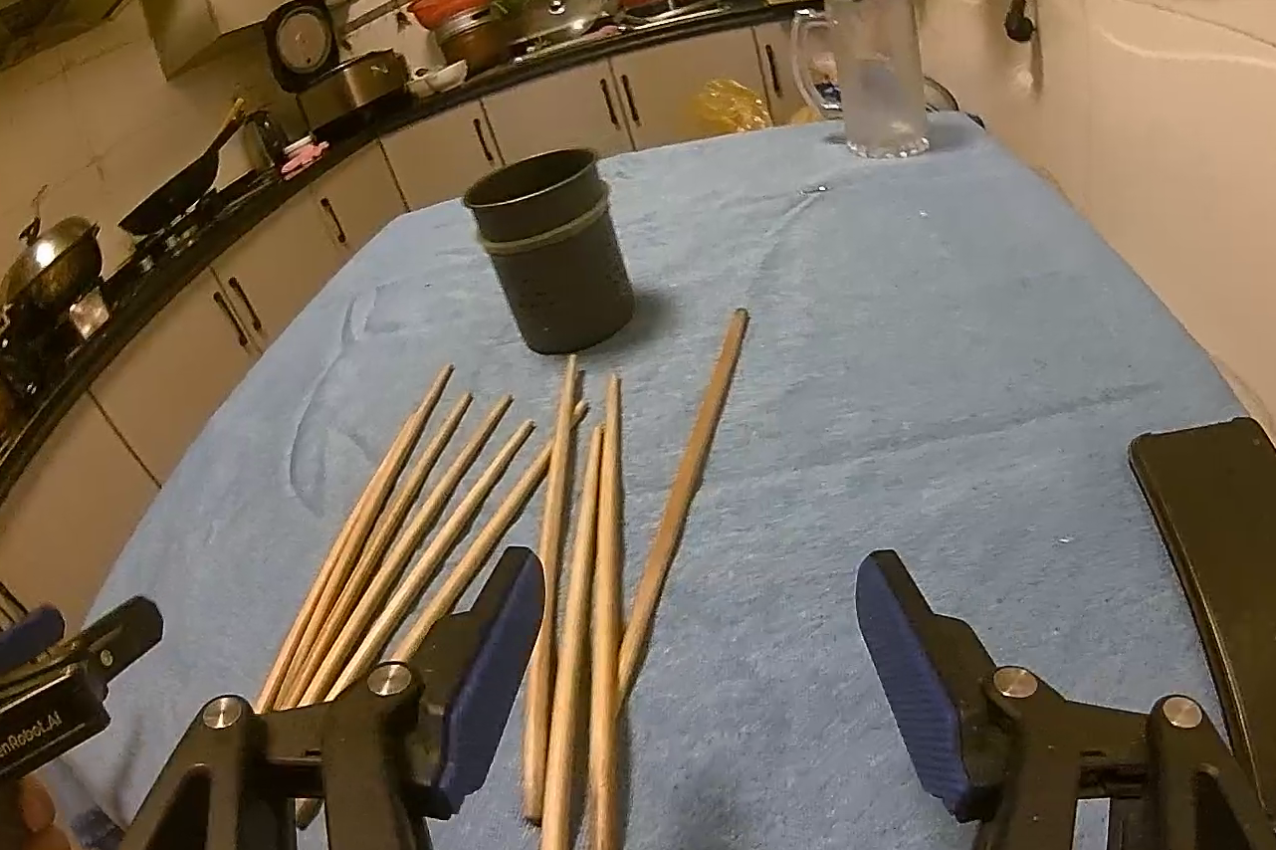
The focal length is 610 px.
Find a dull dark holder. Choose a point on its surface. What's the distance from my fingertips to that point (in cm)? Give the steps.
Where the fingertips would meet: at (703, 569), depth: about 12.9 cm
Dull dark holder: at (555, 259), depth: about 31.3 cm
Ahead = object depth - fingertip depth = 31.3 - 12.9 = 18.4 cm
Right of the fingertips: about -7.7 cm
Down from the fingertips: about -11.1 cm
Total distance = sqrt(ahead^2 + right^2 + down^2) = sqrt(18.4^2 + (-7.7)^2 + (-11.1)^2) = 22.8 cm
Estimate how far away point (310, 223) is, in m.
1.21
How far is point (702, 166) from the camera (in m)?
0.56
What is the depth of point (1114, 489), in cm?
19.7
